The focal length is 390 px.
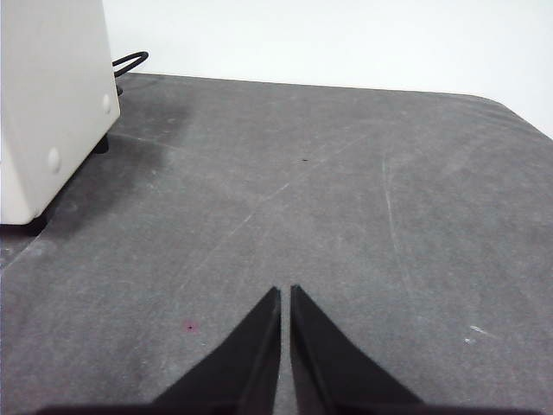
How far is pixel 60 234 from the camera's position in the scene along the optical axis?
1.006 ft

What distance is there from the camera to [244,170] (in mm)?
417

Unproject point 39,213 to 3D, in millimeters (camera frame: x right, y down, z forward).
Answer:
(-175, 5, 281)

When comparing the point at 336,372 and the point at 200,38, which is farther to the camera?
the point at 200,38

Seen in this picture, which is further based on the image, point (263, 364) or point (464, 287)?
point (464, 287)

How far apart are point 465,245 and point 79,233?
1.050 ft

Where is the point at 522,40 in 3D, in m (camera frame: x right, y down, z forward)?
(0.394, -0.274, 0.643)

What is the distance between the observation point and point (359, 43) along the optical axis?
2.135 ft

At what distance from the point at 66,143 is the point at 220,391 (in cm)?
30.5

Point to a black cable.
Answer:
(141, 56)

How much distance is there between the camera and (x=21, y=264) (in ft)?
0.91

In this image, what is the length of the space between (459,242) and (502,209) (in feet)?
0.29

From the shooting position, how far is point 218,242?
315mm

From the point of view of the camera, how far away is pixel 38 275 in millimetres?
270

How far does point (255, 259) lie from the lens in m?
0.30

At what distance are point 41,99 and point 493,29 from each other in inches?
26.04

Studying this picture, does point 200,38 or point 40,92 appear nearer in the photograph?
point 40,92

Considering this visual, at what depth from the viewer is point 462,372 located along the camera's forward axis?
236mm
